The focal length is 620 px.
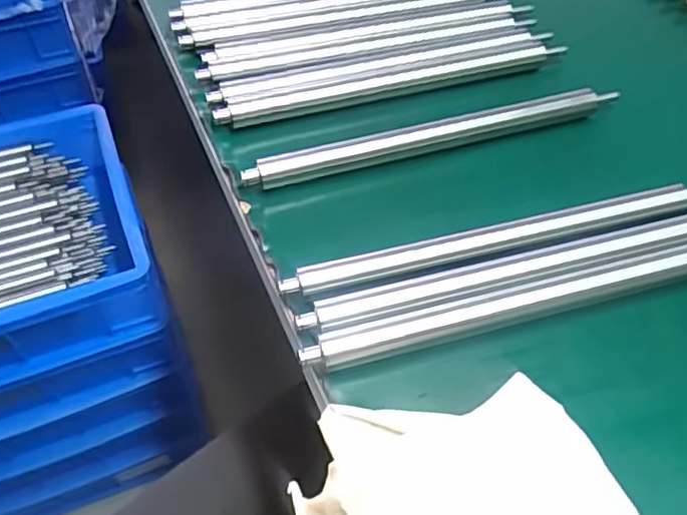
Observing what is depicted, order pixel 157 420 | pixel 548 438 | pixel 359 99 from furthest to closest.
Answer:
pixel 157 420, pixel 359 99, pixel 548 438

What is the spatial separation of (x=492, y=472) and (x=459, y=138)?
23.3cm

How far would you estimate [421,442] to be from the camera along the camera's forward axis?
0.28 m

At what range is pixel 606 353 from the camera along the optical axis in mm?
322

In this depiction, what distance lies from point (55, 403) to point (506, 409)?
0.65 metres

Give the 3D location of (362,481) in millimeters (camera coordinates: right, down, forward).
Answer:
(8, 100, 275)

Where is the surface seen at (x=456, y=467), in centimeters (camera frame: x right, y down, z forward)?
(4.9, 9.0, 26.6)

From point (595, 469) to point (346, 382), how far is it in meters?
0.12

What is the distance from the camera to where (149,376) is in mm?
778

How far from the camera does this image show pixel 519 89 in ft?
1.57

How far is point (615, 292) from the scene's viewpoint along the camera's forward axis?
0.34 m

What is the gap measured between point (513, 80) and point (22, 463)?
755 mm

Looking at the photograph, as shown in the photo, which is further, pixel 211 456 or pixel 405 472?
pixel 211 456

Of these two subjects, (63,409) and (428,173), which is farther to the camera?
(63,409)

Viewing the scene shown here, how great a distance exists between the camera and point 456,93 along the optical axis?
1.527 ft

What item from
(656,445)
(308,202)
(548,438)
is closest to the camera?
(548,438)

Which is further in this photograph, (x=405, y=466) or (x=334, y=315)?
(x=334, y=315)

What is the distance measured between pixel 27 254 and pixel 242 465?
0.39 metres

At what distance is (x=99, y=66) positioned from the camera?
4.363 feet

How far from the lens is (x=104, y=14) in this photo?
4.275 feet

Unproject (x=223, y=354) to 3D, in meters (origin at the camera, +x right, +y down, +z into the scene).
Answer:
(-0.247, 0.199, 1.260)

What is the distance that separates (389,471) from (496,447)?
0.157ft

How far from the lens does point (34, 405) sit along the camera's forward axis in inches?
28.99
